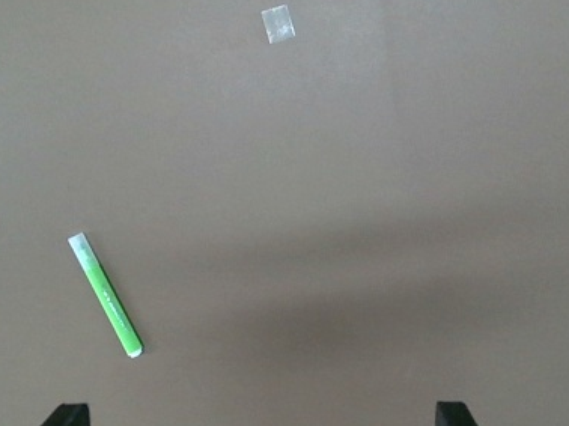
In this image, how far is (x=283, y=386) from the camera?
0.577m

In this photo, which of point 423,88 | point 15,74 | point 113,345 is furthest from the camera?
point 113,345

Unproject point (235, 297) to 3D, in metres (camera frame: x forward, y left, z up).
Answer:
(0.565, 0.047, -0.081)

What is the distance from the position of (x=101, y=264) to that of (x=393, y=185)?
0.951 feet

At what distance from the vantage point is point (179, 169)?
548 mm

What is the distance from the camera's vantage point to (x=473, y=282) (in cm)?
53.9

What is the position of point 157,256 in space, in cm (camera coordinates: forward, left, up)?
(56.6, 12.2, -4.2)

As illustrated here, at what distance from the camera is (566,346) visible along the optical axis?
21.27 inches

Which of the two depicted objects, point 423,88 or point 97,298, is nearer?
point 423,88

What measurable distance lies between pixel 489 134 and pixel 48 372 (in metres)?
0.489

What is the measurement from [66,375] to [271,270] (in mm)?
239

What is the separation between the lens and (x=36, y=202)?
56.8cm

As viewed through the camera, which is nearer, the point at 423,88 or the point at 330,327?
the point at 423,88

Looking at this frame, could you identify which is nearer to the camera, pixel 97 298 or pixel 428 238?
pixel 428 238

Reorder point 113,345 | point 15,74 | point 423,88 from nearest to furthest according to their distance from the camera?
point 423,88 < point 15,74 < point 113,345

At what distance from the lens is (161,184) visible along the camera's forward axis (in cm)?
55.2

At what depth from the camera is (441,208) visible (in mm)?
529

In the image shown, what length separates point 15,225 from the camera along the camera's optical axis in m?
0.575

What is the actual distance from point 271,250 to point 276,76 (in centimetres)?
16.2

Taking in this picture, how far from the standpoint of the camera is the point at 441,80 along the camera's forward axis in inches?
20.03

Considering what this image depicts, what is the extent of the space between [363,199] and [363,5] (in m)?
0.173

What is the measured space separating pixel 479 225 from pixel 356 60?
186 mm

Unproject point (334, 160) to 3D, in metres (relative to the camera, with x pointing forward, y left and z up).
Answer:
(0.531, -0.046, 0.048)
